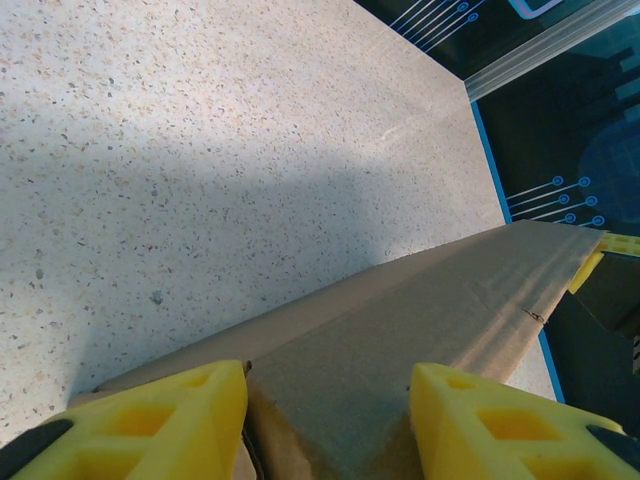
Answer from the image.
- Tell me how far the end effector's fingertips are from the plain brown cardboard box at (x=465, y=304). [centimeters]
- Roughly 8 centimetres.
